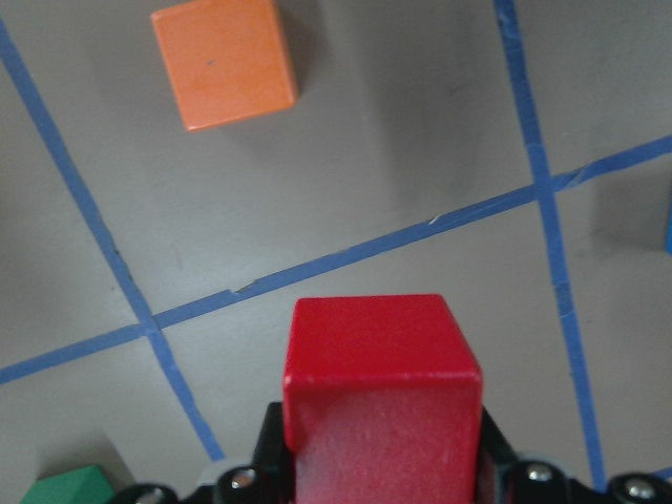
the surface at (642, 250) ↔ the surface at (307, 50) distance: 23 centimetres
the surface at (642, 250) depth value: 29 centimetres
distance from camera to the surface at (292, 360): 13 centimetres
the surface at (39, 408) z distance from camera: 31 centimetres
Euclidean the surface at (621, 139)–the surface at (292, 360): 24 centimetres
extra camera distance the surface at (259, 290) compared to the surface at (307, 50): 4 centimetres
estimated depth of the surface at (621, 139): 27 centimetres
